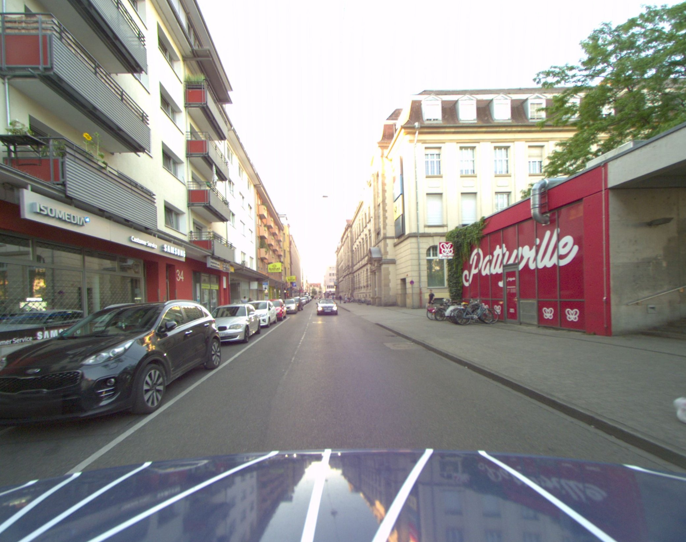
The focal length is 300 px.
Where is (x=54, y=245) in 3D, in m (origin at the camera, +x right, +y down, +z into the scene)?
(-8.09, -0.70, 8.06)

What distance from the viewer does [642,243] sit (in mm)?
9018

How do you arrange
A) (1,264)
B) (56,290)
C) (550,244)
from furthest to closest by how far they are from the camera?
(56,290) → (550,244) → (1,264)

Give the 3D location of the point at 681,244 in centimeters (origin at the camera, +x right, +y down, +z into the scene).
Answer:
(950, -70, 910)

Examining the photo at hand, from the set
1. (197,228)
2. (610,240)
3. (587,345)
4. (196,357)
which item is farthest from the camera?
(197,228)

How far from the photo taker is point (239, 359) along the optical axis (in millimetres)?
8135

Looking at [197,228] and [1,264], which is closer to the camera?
[1,264]

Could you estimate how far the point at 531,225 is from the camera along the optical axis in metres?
12.2

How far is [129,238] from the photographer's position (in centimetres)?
940

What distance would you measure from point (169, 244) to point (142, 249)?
8.06ft

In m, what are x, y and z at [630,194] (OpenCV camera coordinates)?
(7.99, -2.08, 9.08)

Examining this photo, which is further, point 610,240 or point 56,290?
point 56,290

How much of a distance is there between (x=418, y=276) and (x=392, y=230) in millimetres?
8073

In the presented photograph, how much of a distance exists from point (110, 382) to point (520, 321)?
45.1 feet

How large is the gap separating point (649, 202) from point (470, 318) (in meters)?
6.75

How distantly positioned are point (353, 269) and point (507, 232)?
180 feet

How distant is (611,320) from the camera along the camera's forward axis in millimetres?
8787

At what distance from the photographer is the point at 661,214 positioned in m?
9.07

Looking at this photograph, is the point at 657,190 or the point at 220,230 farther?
the point at 220,230

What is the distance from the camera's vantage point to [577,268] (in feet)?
33.1

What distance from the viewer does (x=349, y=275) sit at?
7164cm

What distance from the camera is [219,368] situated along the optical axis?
6.99m

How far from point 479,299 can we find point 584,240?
255 inches
